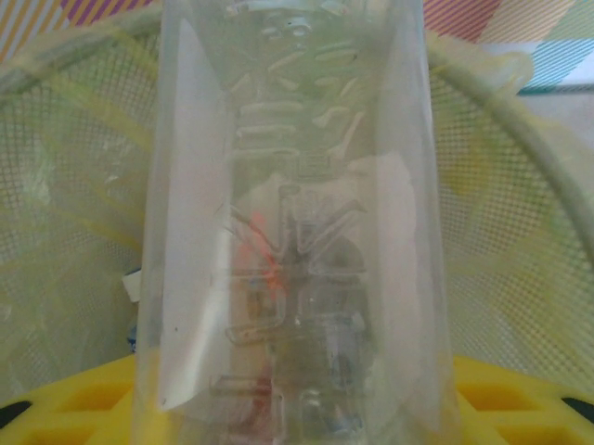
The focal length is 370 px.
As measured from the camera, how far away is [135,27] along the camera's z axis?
0.15 m

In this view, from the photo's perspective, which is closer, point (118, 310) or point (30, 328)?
point (30, 328)

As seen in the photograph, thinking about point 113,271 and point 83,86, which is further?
point 113,271

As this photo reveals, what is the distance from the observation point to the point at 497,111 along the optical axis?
15.4cm

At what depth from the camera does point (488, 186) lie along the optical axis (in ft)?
0.56

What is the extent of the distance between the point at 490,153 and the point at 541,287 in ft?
0.20

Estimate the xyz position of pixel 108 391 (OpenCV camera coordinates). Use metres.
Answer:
(-0.035, 0.032, 0.070)

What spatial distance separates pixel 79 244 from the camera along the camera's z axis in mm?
206

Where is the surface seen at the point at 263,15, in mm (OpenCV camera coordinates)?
(-9, -69, 119)

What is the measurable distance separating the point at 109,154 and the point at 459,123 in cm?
17.5

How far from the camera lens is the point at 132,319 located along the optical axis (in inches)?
11.19

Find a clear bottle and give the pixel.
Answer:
[293,232]

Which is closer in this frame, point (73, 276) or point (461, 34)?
point (73, 276)

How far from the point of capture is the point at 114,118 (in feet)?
0.58

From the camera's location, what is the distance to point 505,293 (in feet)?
0.57

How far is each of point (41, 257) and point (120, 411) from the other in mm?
154

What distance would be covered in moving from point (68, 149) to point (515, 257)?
0.21m

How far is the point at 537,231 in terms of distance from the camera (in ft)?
0.50
